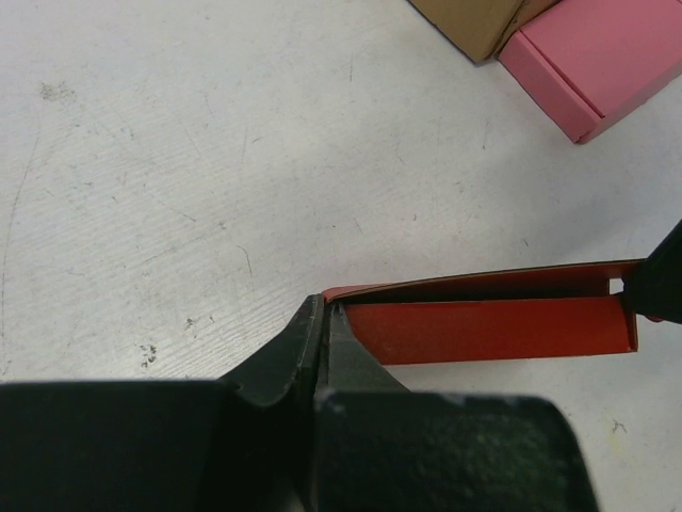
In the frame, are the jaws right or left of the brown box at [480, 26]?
left
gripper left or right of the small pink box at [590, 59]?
left
